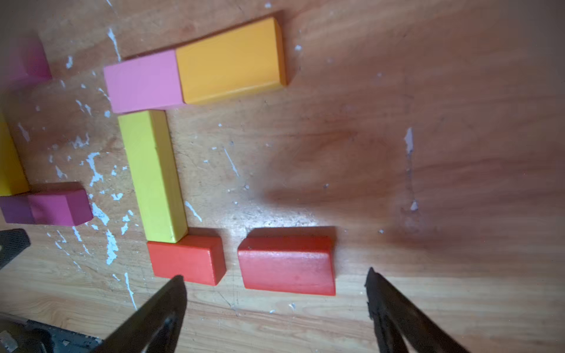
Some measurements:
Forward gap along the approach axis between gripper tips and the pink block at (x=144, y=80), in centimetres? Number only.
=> 7.5
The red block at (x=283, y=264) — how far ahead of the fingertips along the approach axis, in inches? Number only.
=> 1.0
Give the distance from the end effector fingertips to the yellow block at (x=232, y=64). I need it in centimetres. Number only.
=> 11.0
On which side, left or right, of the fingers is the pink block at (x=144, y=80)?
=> left
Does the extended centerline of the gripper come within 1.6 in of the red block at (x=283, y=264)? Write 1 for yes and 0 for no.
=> 1
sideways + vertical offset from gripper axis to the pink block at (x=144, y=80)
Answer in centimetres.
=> 8.7 left, 8.1 up
